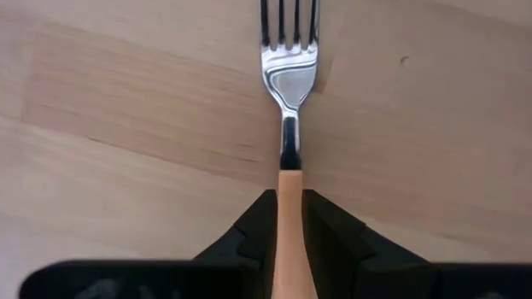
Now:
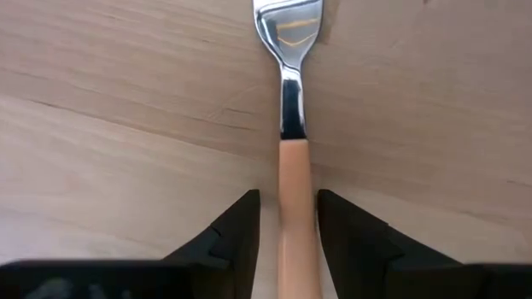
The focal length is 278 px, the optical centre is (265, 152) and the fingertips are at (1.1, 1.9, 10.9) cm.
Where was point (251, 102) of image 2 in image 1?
[257, 139]
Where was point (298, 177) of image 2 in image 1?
[296, 203]
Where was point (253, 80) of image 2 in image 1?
[260, 121]
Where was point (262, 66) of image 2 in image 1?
[267, 110]
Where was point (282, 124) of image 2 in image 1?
[281, 156]
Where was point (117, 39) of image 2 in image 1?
[153, 87]
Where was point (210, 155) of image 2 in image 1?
[222, 182]
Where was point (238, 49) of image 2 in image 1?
[249, 96]
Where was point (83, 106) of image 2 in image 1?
[120, 140]
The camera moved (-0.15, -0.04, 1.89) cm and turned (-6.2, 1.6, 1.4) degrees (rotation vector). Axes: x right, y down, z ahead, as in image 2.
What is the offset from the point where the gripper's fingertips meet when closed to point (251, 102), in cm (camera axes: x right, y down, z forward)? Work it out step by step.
In image 1: (257, 139)
Lens distortion: small
With the camera's turn undone = (257, 139) rotated by (6.2, -1.6, -1.4) degrees = (248, 109)
Shift in y = 109 - 102 = 7 px, too small to triangulate
Estimated depth ≈ 9.8 cm
Right of the camera = (x - centre x) × depth / focal length = (251 - 265) × 9.8 / 278 = -0.5 cm
Down from the camera = (y - centre y) × depth / focal length = (102 - 152) × 9.8 / 278 = -1.8 cm
Offset = (right, down, depth) - fingertips = (-0.5, -1.8, 9.8) - (1.1, 1.9, 10.9) = (-1.6, -3.7, -1.1) cm
Is that point where the fingertips would close? no
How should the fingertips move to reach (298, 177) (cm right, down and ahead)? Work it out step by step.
In image 1: (296, 203)
Lens distortion: small
With the camera's turn undone = (296, 203) rotated by (6.2, -1.6, -1.4) degrees = (289, 172)
Shift in x = 289 - 298 = -9 px, too small to triangulate
Estimated depth ≈ 9.7 cm
Right of the camera = (x - centre x) × depth / focal length = (298 - 265) × 9.7 / 278 = 1.2 cm
Down from the camera = (y - centre y) × depth / focal length = (177 - 152) × 9.7 / 278 = 0.9 cm
Offset = (right, down, depth) - fingertips = (1.2, 0.9, 9.7) - (1.1, 1.9, 10.9) = (0.1, -1.0, -1.2) cm
Is that point where the fingertips would close? maybe
